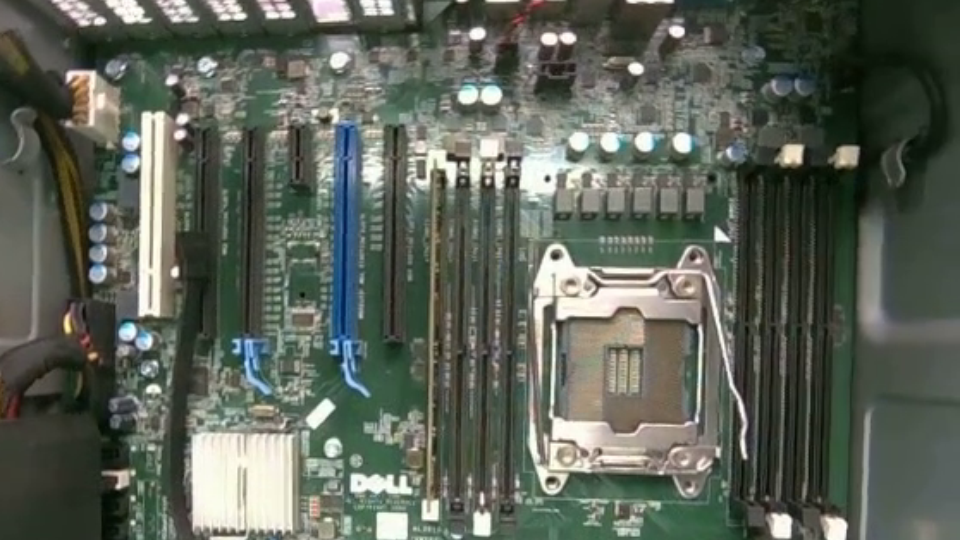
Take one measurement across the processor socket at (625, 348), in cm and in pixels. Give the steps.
Real size ≈ 8.4 cm
Endpoints: (622, 473), (628, 268)
Size in the image = sqrt((628 - 622)^2 + (473 - 268)^2) = 205 px
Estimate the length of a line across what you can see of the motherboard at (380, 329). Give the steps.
Real size ≈ 30.5 cm
Endpoints: (121, 327), (849, 335)
Size in the image = sqrt((849 - 121)^2 + (335 - 327)^2) = 728 px
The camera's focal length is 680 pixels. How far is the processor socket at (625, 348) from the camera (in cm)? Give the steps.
Depth = focal length * real size / size in the image = 680 * 8.4 / 205 = 27.9 cm
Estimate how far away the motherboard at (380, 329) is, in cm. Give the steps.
Depth = focal length * real size / size in the image = 680 * 30.5 / 728 = 28.5 cm
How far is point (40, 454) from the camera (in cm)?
24.0
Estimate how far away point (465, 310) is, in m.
0.286
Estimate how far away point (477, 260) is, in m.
0.286
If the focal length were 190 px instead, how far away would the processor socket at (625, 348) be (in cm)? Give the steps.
Depth = focal length * real size / size in the image = 190 * 8.4 / 205 = 7.8 cm
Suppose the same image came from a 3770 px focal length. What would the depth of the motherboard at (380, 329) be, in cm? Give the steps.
Depth = focal length * real size / size in the image = 3770 * 30.5 / 728 = 157.9 cm
